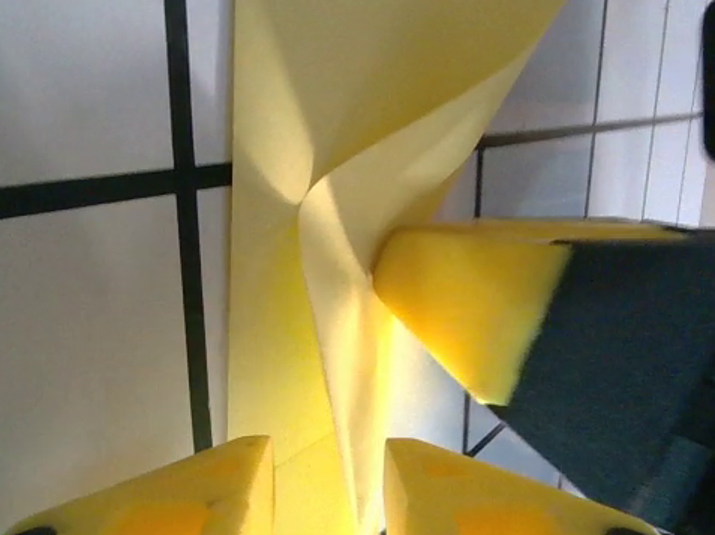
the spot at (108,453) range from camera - 0.09 m
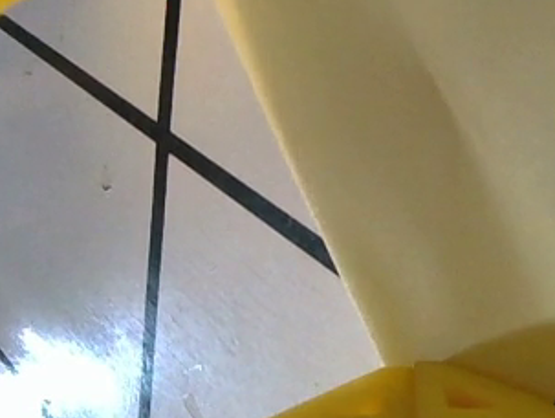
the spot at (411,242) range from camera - 0.09 m
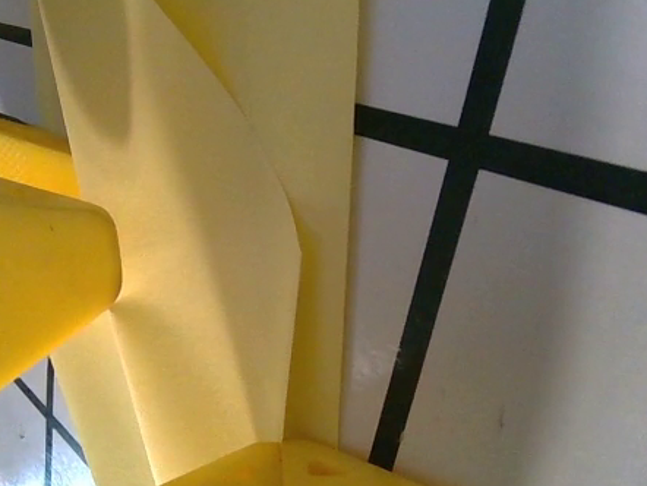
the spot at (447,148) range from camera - 0.07 m
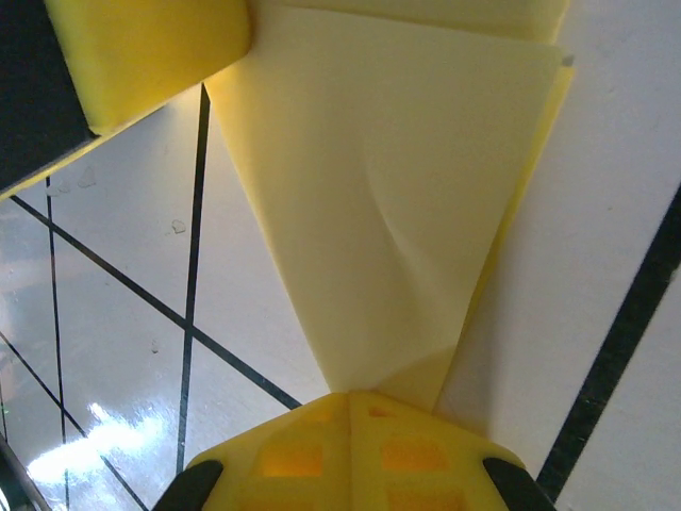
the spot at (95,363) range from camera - 0.18 m
